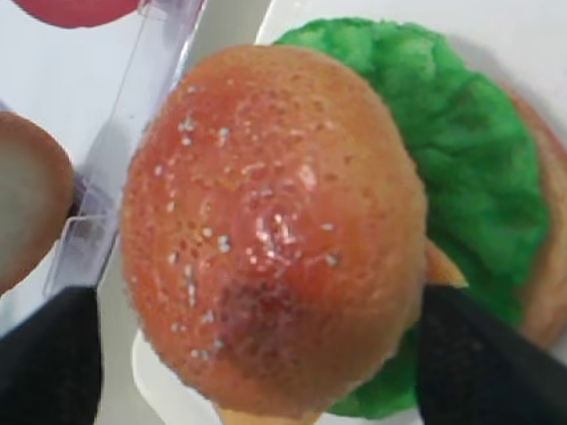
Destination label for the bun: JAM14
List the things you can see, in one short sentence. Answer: I can see a seeded bun, a green lettuce-like piece, brown rounded pieces, part of a red object, a clear plastic edge and two dark gripper fingers.
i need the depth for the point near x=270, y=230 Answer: 4.8 inches.
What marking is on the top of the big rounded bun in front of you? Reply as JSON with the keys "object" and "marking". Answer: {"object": "bun", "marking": "small pale specks like sesame seeds"}
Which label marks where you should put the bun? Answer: Label JAM14
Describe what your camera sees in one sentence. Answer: A shiny orange-brown bun with pale specks fills the middle of the view, above a ruffled green lettuce-like piece and other toy-like burger parts on a white surface, with dark blurry gripper fingers at the lower edges.
